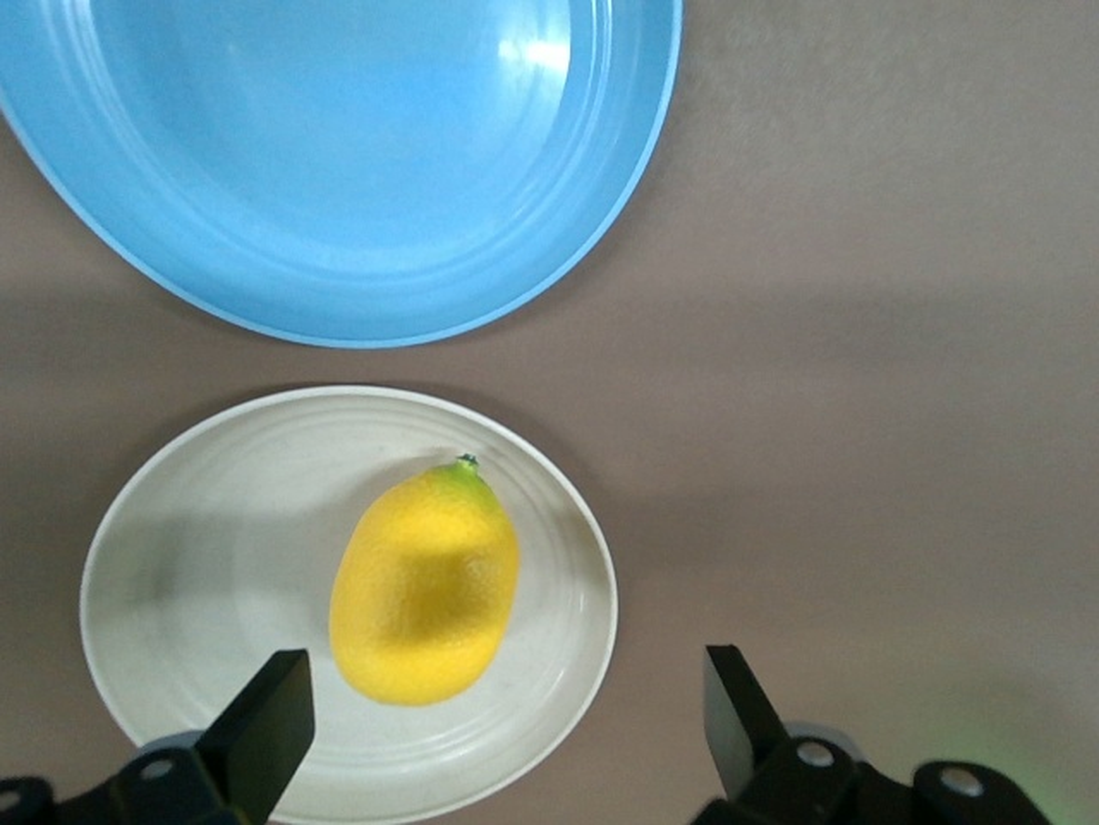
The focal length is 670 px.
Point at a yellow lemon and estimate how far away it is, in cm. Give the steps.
Position in the image: (423, 585)
Endpoints: (396, 703), (457, 460)
Span in pixels = √((457 − 396)² + (703 − 460)²) = 251 px
True span ≈ 8.1 cm
Distance = focal length × true span ÷ span in pixels = 670 × 8.1 ÷ 251 = 21.6 cm
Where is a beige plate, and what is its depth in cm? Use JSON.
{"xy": [224, 533], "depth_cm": 24.7}
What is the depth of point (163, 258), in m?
0.201
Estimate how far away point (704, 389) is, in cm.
26.1
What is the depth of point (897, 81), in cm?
23.2
